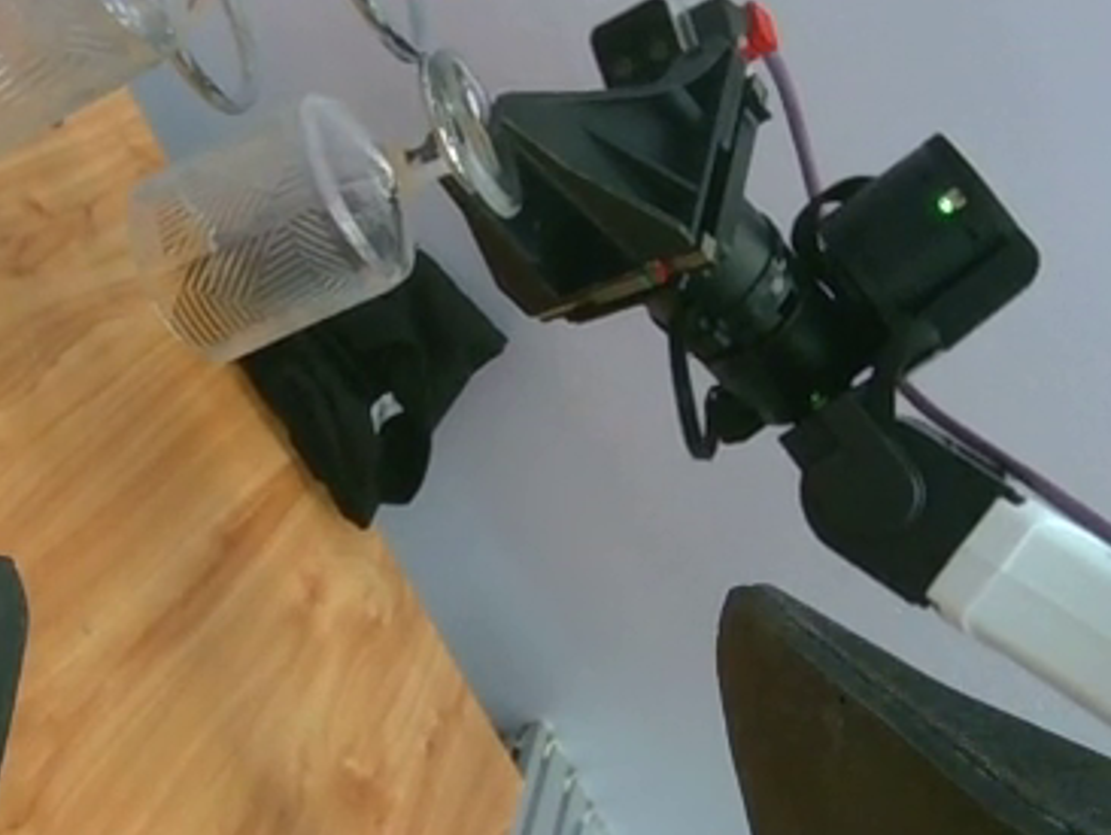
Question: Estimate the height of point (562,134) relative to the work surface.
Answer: 251 millimetres.

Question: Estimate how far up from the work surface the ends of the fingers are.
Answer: 273 millimetres.

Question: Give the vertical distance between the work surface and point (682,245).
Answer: 270 millimetres.

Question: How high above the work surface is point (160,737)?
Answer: 0 millimetres.

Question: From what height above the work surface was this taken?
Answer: 343 millimetres.

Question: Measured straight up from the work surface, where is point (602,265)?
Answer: 240 millimetres.

